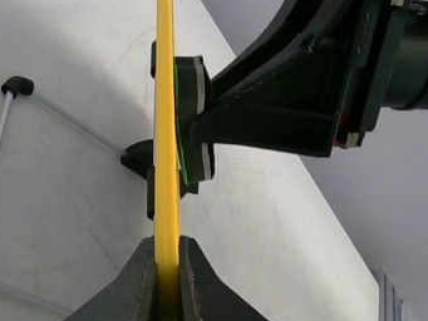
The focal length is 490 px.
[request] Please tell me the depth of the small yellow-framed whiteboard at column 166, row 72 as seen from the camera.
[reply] Its depth is about 15.5 cm.
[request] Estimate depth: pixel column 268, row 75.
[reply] Pixel column 268, row 75 sits about 26.5 cm away.
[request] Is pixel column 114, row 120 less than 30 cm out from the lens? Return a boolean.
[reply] false
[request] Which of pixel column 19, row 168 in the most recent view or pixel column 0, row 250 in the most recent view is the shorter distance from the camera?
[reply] Pixel column 0, row 250 in the most recent view is closest.
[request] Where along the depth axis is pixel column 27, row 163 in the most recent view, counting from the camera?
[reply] That's 29.7 cm.
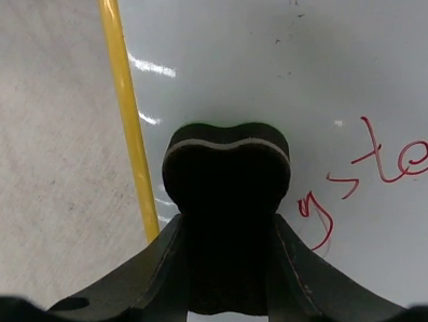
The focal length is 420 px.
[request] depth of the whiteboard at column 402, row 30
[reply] It's roughly 12.6 cm from the lens.
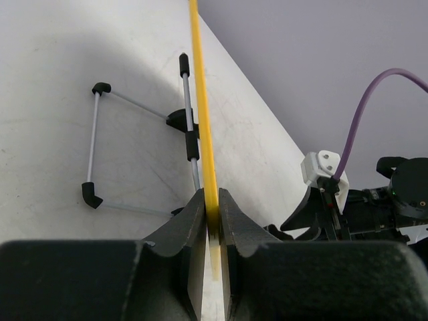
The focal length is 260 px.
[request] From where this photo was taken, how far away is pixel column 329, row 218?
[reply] 31.9 cm.
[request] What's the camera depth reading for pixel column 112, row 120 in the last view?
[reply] It's 29.4 cm away.
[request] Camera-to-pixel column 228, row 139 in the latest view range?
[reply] Roughly 47.4 cm.
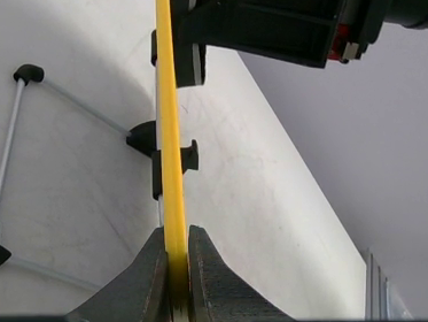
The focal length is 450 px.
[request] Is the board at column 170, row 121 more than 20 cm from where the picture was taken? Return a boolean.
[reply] false
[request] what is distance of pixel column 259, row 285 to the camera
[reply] About 45.2 cm.
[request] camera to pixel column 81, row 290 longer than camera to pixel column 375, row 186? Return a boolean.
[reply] false
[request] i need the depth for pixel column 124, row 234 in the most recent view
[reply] I'd estimate 32.0 cm.
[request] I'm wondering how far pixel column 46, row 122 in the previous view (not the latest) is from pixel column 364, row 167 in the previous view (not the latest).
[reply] Roughly 87.7 cm.
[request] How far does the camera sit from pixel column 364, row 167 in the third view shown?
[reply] Roughly 80.6 cm from the viewpoint.
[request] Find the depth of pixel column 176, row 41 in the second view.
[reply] Approximately 12.8 cm.
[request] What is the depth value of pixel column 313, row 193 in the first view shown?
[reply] I'd estimate 79.3 cm.
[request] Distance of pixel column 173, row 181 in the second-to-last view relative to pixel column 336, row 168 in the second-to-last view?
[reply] Straight line: 20.5 cm.
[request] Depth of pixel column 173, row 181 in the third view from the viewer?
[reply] About 31.9 cm from the camera.
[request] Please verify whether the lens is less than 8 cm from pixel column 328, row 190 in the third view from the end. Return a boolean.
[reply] false
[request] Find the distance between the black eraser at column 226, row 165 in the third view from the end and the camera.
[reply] Around 13.8 cm.
